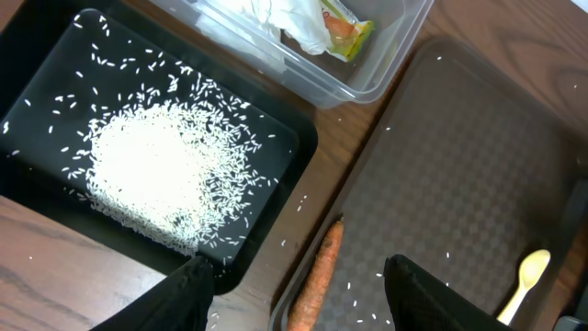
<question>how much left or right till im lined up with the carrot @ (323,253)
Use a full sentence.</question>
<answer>The sideways correction needed to align the end effector with the carrot @ (323,253) is 1.1 inches right.</answer>
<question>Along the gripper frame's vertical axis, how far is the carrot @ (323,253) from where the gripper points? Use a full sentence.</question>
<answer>In gripper coordinates, the vertical correction needed to align with the carrot @ (323,253) is 5.7 inches down.</answer>
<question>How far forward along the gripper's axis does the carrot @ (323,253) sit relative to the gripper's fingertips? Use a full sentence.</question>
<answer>To be level with the carrot @ (323,253), the gripper must still advance 6.6 inches.</answer>
